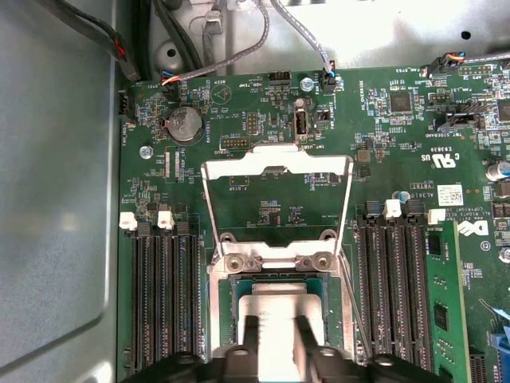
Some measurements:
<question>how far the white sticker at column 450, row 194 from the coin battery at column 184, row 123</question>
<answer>152 mm</answer>
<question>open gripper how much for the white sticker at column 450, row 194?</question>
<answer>13 mm</answer>
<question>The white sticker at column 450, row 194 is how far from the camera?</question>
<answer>170 mm</answer>
